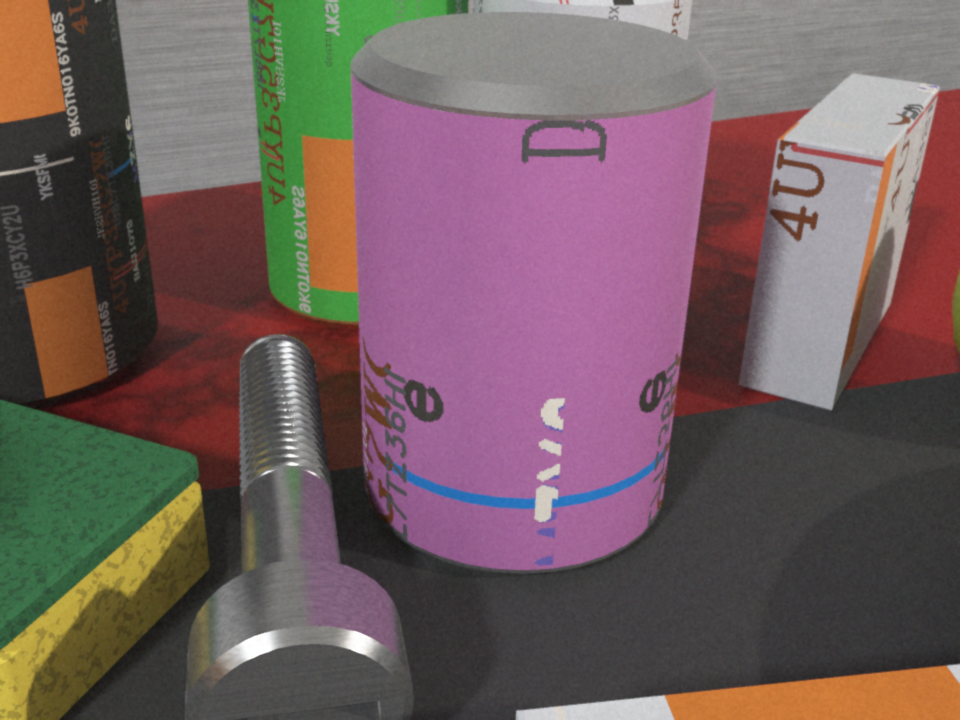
How far off is the can at <523, 279> from whoever took this picture? Reply in plain English.
Looking through the camera, the can at <523, 279> is about 20.3 centimeters away.
Let me know the depth of the box at <834, 236>. Reply in plain English.
From the lens, the box at <834, 236> is about 28.7 centimeters away.
What's the camera's distance to the bolt at <292, 609>? Reply in plain English.
Along the camera's viewing axis, the bolt at <292, 609> is 17.5 centimeters out.
